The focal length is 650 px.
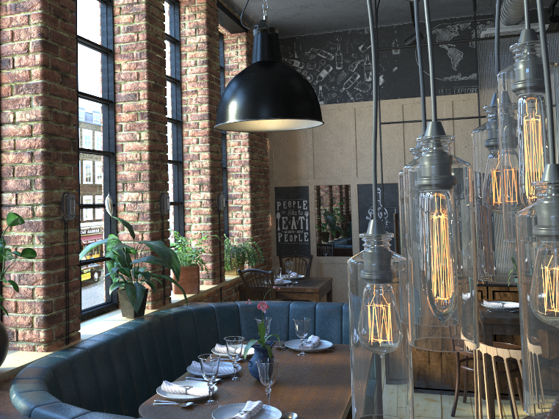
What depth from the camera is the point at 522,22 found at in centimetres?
576

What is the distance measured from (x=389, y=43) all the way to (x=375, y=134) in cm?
639

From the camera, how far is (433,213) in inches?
30.6

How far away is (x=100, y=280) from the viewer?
4.04m

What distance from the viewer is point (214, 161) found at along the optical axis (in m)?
5.43

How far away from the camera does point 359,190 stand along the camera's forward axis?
7.05m

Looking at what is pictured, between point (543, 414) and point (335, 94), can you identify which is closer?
point (543, 414)

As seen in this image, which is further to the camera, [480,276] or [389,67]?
[389,67]

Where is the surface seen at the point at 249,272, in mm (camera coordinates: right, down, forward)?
(-265, 544, 5648)

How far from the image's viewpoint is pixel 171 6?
527cm

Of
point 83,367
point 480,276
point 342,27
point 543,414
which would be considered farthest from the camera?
point 342,27

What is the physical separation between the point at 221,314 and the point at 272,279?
4.31 ft

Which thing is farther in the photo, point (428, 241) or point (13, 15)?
point (13, 15)

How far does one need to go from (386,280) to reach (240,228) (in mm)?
5697

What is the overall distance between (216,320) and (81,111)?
1597mm

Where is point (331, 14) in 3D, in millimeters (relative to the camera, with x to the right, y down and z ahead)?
(506, -1931, 6424)

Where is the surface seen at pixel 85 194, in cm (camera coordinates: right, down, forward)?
(-119, -9, 386)

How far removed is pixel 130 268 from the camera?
12.4 feet

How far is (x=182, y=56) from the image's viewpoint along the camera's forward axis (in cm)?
533

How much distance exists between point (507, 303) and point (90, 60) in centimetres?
330

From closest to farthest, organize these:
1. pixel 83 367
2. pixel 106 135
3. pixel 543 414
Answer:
pixel 543 414
pixel 83 367
pixel 106 135

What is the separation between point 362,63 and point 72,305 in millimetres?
4766

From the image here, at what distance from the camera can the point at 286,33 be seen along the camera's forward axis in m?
7.06
